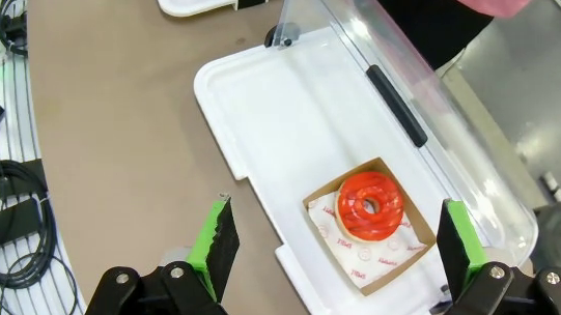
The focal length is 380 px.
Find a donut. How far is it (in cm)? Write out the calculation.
Position in the image: (368, 188)
Endpoints: (369, 172), (369, 240)
Span in pixels = 240 - 172 = 68 px
Physical span ≈ 8.9 cm
Distance from the camera = focal length * physical span / span in pixels = 380 * 8.9 / 68 = 49.7 cm
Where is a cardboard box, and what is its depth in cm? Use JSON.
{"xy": [424, 232], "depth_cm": 47.6}
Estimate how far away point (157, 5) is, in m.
0.59
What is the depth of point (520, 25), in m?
2.39
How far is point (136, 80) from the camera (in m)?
0.51
